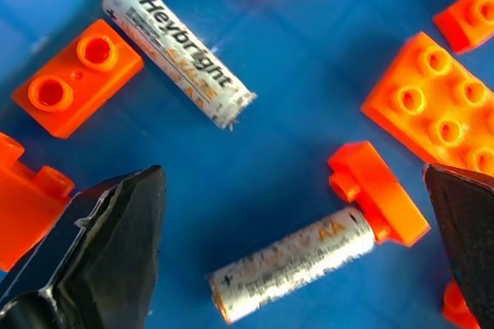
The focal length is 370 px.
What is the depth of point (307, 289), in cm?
11.3
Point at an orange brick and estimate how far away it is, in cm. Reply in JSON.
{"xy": [378, 192], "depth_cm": 10.6}
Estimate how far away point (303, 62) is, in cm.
11.8
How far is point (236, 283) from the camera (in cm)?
10.0
